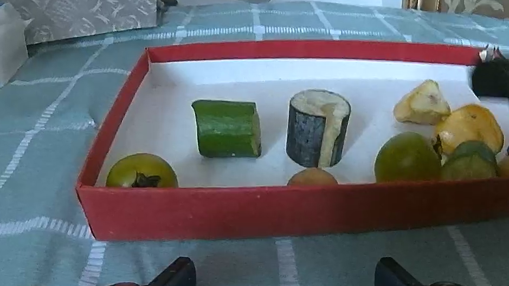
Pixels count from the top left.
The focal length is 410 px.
Prompt: If the gripper were lined up over the dark-skinned cylinder located at x=319, y=128 but meant to reach the green cucumber chunk, which way should it shift in the image, left or right?
Response: left

Prompt: Which way would a fan aimed from the green persimmon at the green cucumber chunk push the air, right or left as seen by the camera?
Response: right

Prompt: To drag the green persimmon away from the dark-skinned cylinder located at x=319, y=128, should I pull it rightward in the picture?
Response: no

Prompt: Where, right or left, would the green checked cloth located at x=18, y=142 be in a top-bottom flipped copy of the picture?
Response: left

